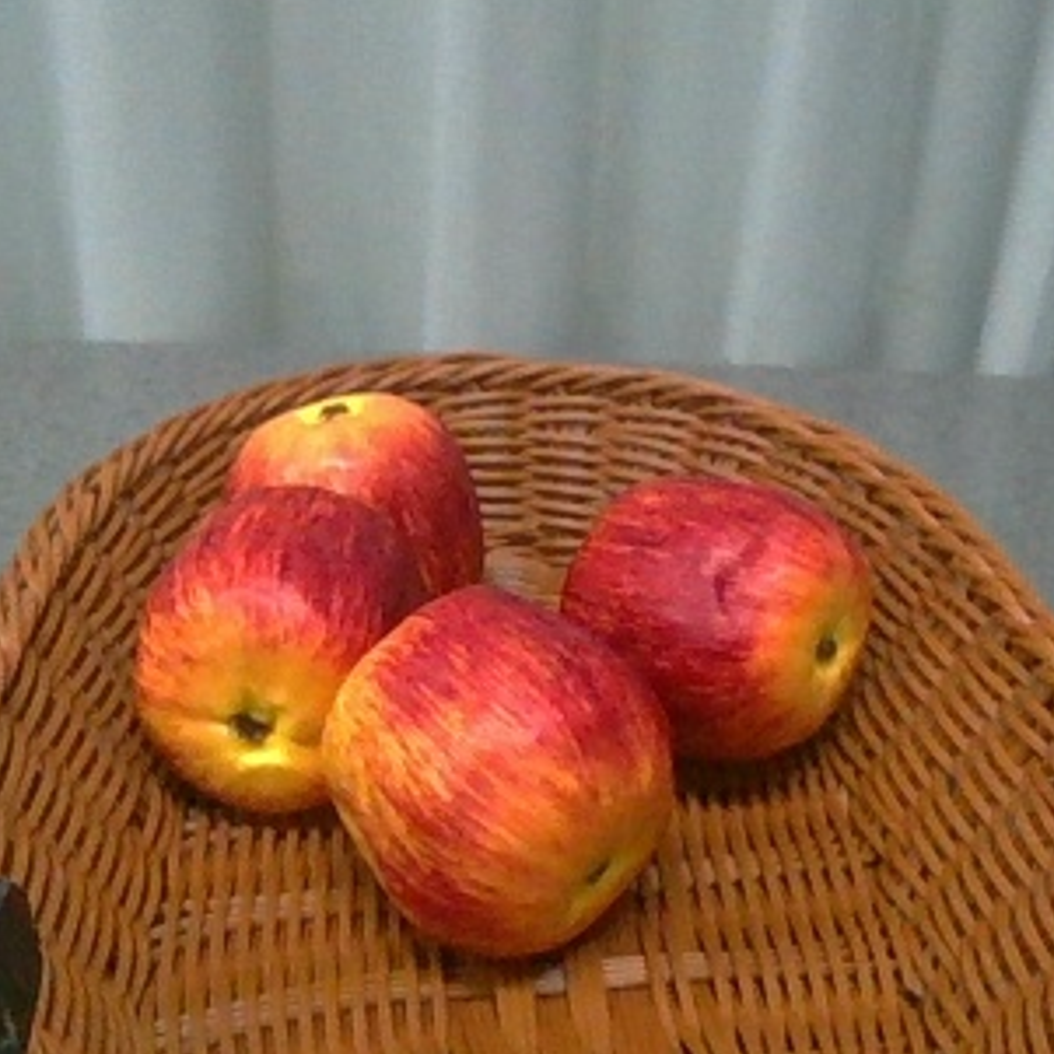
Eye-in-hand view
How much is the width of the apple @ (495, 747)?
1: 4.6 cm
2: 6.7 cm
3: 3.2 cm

2

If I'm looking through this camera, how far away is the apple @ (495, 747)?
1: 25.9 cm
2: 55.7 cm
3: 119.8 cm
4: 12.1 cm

1

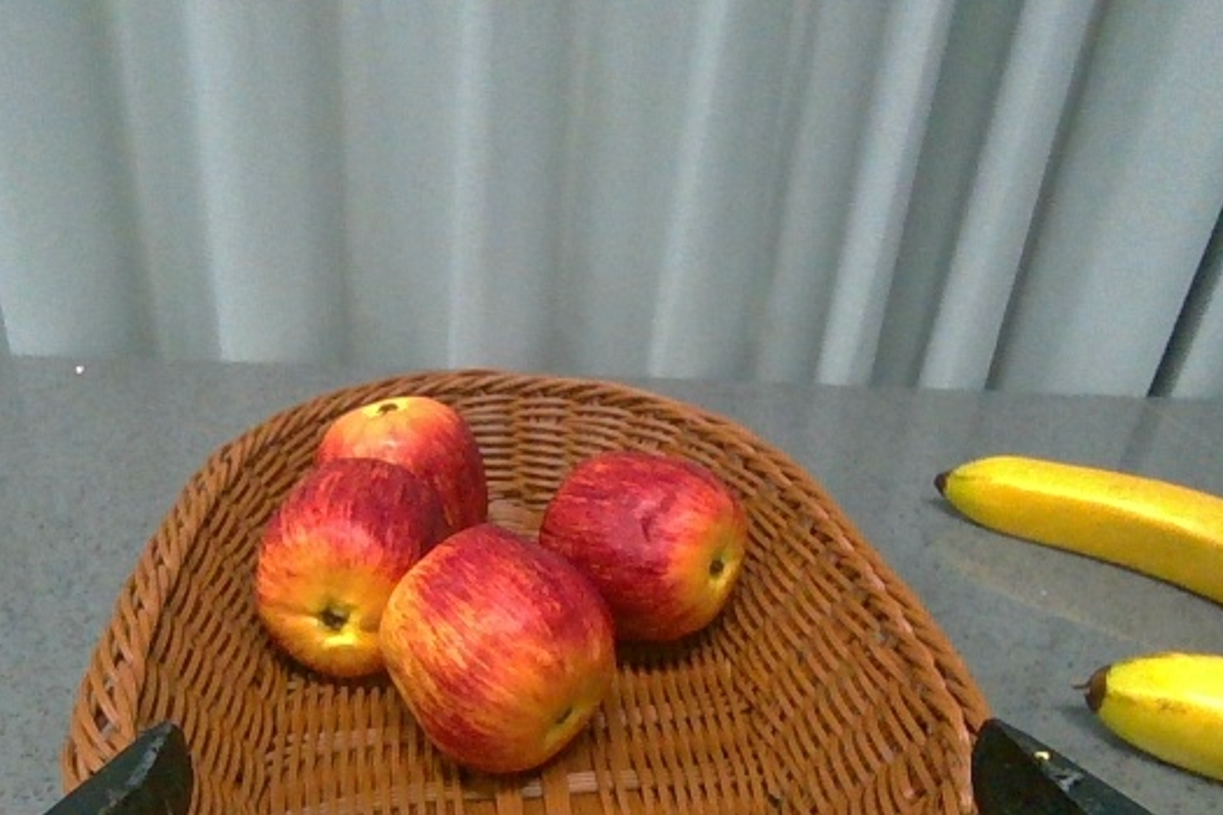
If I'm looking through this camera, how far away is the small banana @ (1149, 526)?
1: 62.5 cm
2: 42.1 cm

2

